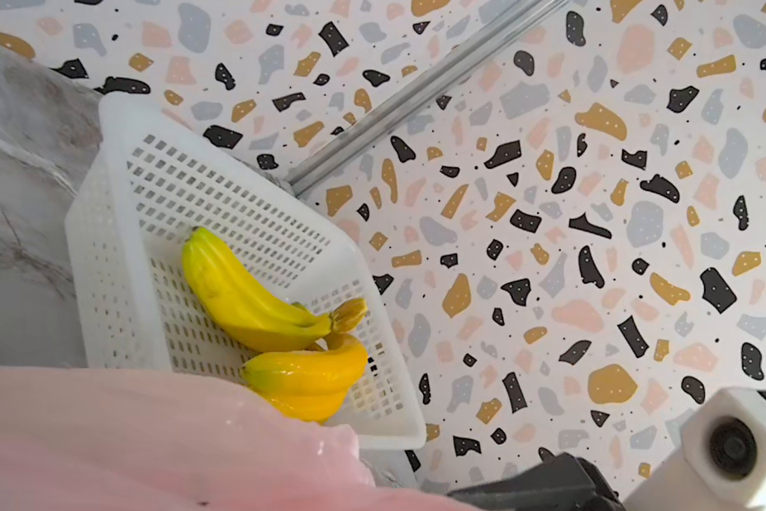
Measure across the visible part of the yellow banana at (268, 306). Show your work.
True size ~ 14.9 cm
Edges: (182, 268), (329, 333)
Size in the image = sqrt((329 - 182)**2 + (333 - 268)**2) = 161 px
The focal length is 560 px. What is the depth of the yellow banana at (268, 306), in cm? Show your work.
Distance = focal length * true size / size in the image = 560 * 14.9 / 161 = 51.8 cm
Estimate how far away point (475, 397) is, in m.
0.83
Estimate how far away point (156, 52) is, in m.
0.57
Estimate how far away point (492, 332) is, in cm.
82.7
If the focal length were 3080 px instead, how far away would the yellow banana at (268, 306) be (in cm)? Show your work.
Distance = focal length * true size / size in the image = 3080 * 14.9 / 161 = 285.0 cm
